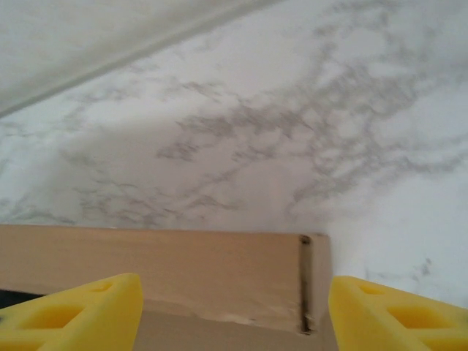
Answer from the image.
How far are the tips of the gripper jaws from the box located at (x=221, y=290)? Tell me briefly. -> 69 mm, roughly.
